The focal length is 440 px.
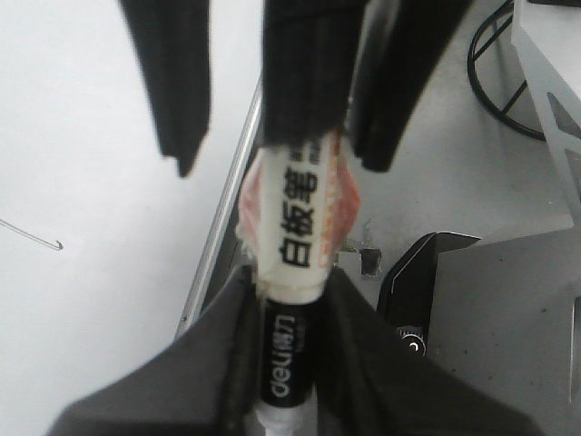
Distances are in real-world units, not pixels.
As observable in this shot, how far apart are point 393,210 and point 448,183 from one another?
0.176 metres

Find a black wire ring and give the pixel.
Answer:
(499, 73)

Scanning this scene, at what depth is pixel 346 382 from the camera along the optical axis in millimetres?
75

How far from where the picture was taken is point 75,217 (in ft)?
1.093

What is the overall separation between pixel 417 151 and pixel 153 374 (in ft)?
4.321

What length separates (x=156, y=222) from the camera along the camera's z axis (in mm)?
385

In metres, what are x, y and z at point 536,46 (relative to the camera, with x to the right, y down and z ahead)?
(0.209, -0.129, 0.384)

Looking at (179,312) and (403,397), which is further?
(179,312)

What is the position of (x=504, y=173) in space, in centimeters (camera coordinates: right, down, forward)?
(59.6, -6.7, 125.5)

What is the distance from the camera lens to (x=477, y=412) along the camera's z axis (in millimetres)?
61

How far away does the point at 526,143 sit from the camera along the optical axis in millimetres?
1283

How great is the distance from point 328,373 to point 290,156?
4.7 centimetres

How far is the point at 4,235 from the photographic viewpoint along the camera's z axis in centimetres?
29.8

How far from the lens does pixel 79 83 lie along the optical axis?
336mm

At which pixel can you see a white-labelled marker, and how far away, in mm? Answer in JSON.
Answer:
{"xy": [295, 218], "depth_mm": 96}

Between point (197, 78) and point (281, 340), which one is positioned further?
point (281, 340)

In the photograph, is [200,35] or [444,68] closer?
[200,35]

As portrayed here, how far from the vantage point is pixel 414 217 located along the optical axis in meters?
1.233

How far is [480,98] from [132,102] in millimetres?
1231
